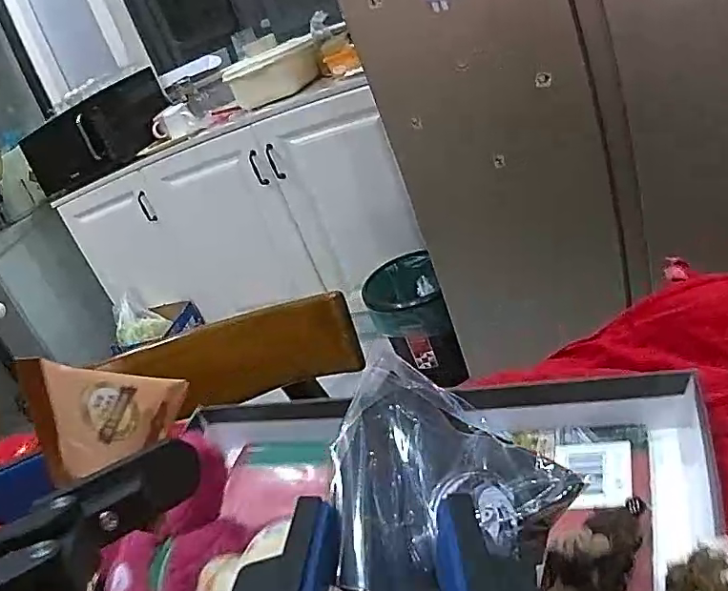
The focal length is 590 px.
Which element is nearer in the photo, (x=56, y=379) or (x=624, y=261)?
(x=56, y=379)

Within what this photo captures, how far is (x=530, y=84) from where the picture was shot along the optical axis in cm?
95.1

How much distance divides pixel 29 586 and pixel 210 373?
52.2 centimetres

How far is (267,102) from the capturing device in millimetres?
1611

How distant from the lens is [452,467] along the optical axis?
0.14 m

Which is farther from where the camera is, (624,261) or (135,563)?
(624,261)

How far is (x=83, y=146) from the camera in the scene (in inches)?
68.34

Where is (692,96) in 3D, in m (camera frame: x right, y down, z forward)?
(0.559, -0.360, 0.862)

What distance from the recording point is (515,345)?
4.229 feet

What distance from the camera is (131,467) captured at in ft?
0.48

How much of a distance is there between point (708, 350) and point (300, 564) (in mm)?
293

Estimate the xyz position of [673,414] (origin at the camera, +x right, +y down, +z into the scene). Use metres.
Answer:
(0.158, 0.058, 0.266)

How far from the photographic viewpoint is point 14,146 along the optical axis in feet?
6.28

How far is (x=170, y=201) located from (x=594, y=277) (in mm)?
1292

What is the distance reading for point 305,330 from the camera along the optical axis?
0.52 meters

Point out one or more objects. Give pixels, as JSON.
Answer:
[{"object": "crinkled clear plastic bag", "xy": [447, 476]}]

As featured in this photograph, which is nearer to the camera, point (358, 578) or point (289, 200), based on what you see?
point (358, 578)

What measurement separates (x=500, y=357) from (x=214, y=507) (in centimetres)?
113.2
